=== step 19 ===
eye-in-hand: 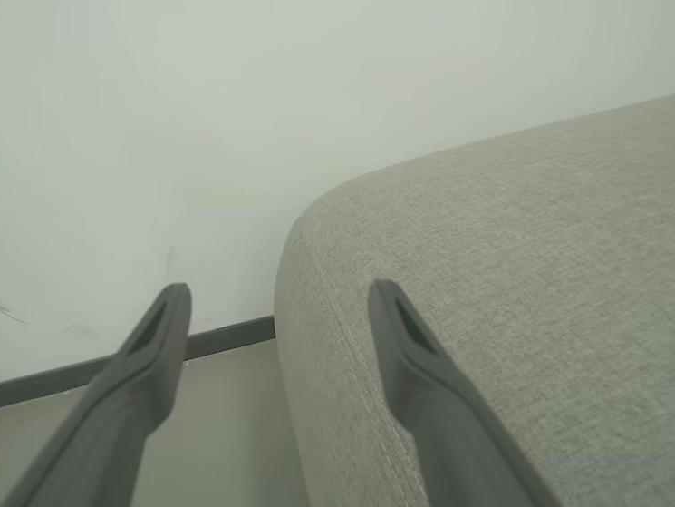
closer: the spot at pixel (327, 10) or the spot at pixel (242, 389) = the spot at pixel (327, 10)
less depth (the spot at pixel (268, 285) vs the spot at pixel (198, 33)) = the spot at pixel (198, 33)
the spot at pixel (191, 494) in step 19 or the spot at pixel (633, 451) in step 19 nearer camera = the spot at pixel (633, 451) in step 19
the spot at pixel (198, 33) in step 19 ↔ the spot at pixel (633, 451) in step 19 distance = 561 millimetres
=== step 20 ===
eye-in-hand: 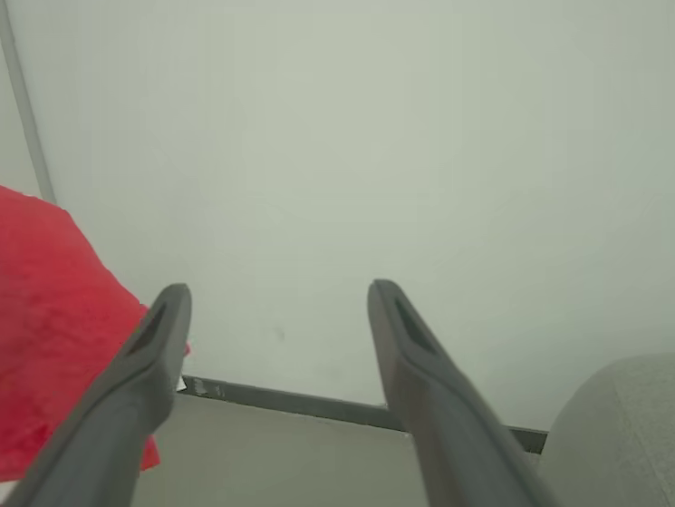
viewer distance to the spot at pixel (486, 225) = 714 millimetres
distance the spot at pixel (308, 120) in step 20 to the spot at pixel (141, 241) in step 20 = 419 millimetres
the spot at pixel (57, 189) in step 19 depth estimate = 568 millimetres
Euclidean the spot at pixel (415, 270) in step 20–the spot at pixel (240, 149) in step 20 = 352 millimetres
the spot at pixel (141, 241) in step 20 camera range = 876 millimetres
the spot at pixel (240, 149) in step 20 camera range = 769 millimetres
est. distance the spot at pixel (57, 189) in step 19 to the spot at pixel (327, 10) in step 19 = 407 millimetres
